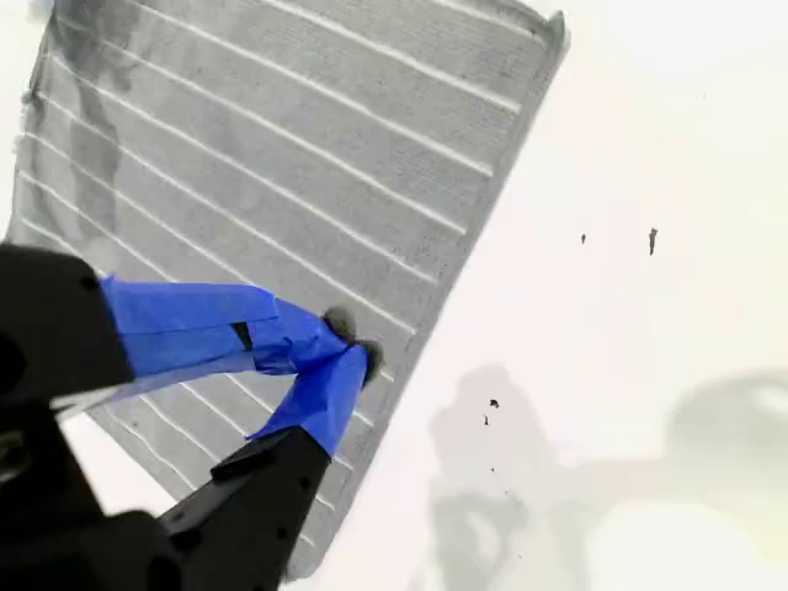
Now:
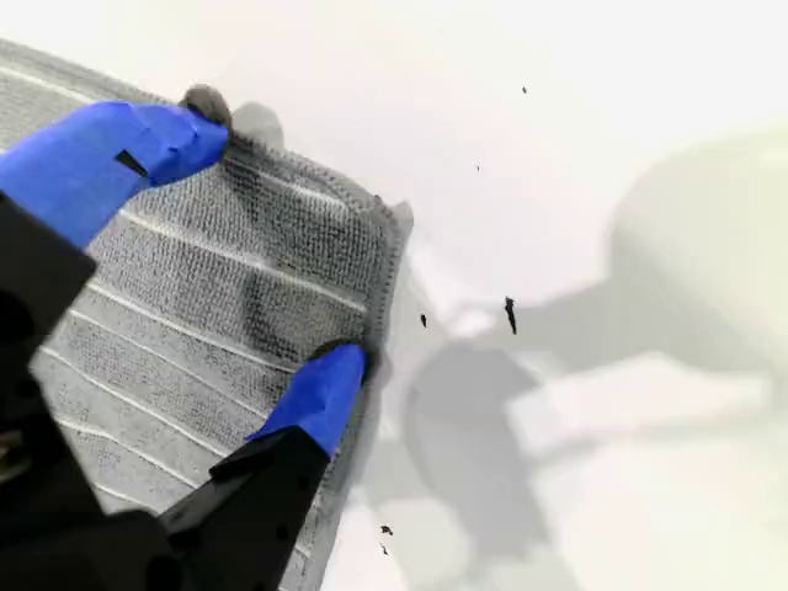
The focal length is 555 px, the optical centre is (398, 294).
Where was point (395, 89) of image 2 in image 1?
[604, 130]
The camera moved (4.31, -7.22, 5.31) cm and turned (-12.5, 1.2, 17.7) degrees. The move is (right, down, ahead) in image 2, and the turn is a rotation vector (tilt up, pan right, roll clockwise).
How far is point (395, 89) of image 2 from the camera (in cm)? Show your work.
In image 1: (604, 130)
Lens distortion: small
Corrected for the turn = (604, 130) rotated by (12.5, -1.2, -17.7) degrees = (527, -71)
Shift in y = -71 - 89 = -160 px
Pixels from centre = -71 - 294 = -365 px
Depth = (focal length * move down - pixels from centre * move ahead) / shift = (555 * (-7.22) - (-365) * 5.31) / (-160) = (-4007.1 - (-1938.15)) / (-160) = -2068.95 / (-160) = 12.9 cm
